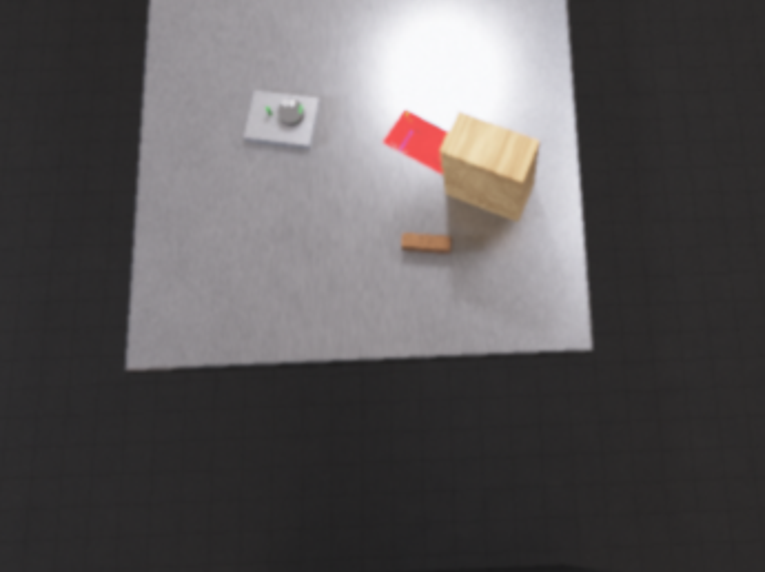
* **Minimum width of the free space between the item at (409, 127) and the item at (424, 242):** 3 inches
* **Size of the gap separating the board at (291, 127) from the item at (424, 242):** 6 inches
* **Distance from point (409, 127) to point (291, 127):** 6 inches
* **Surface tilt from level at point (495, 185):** 89°
